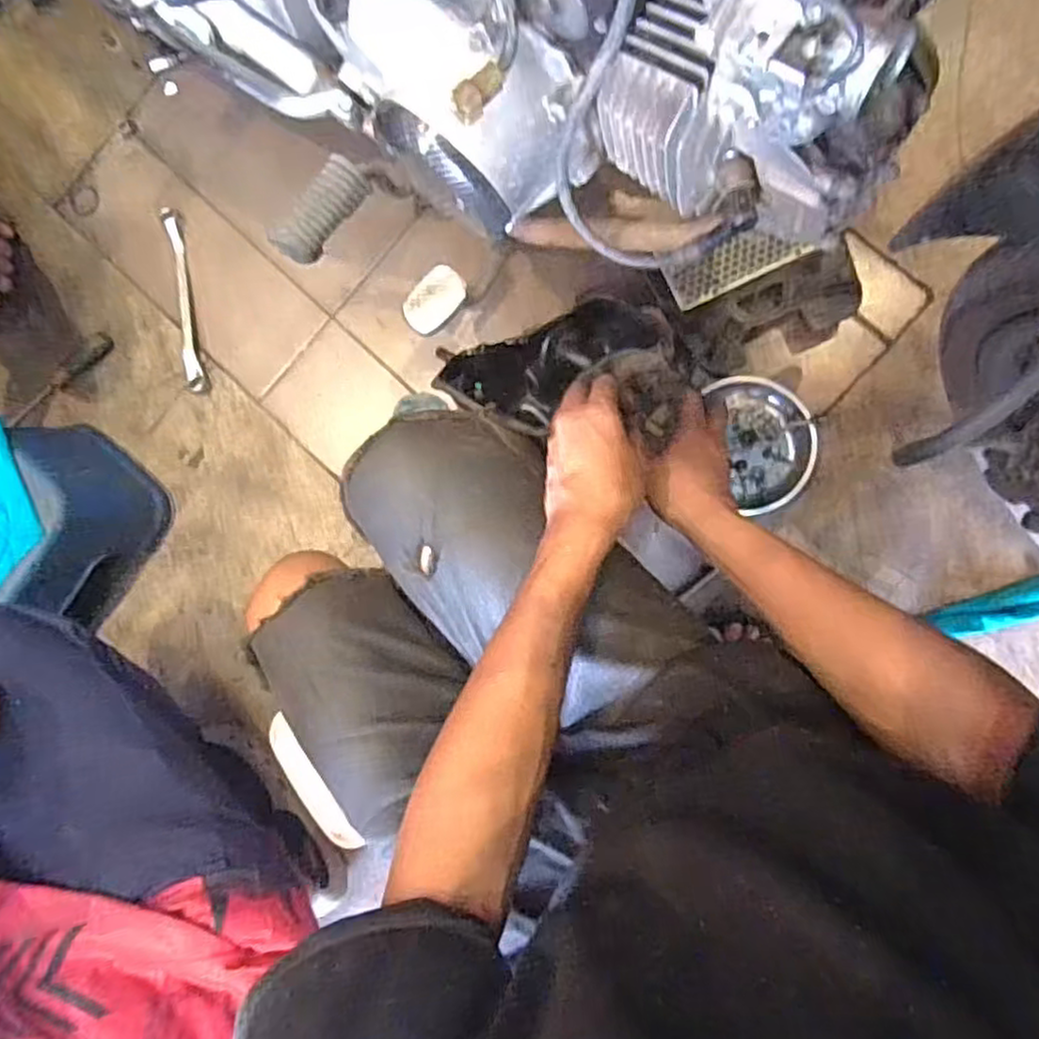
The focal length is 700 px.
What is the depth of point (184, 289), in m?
0.921
